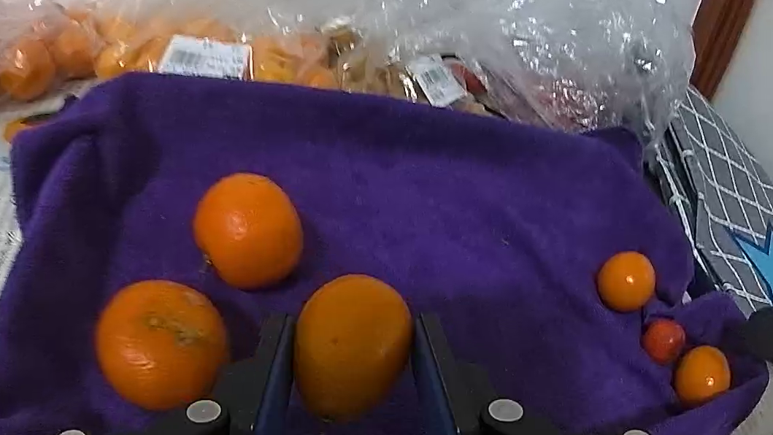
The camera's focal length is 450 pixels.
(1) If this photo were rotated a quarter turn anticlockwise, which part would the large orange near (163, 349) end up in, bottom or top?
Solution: Bottom.
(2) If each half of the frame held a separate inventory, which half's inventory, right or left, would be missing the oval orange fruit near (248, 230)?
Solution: Right.
